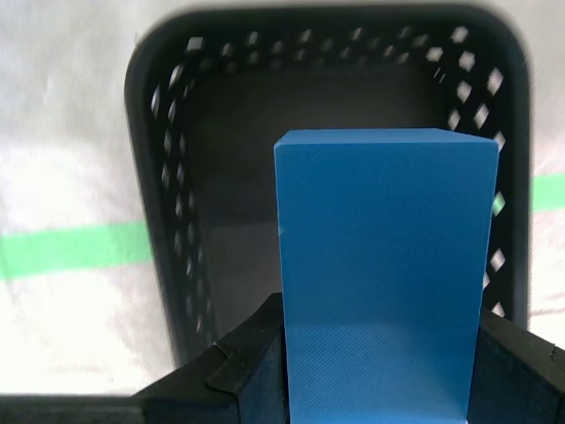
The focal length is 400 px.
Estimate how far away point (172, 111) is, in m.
0.154
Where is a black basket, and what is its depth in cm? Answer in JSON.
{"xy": [222, 80], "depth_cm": 17.4}
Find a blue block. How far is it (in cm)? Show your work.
Position in the image: (386, 208)
Endpoints: (284, 309), (479, 305)
Size in the image = √((479 − 284)² + (309 − 305)²) = 195 px
Actual size ≈ 3.9 cm
Depth = focal length × actual size ÷ size in the image = 400 × 3.9 ÷ 195 = 8.0 cm
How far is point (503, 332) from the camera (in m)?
0.080
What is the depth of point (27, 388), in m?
0.186
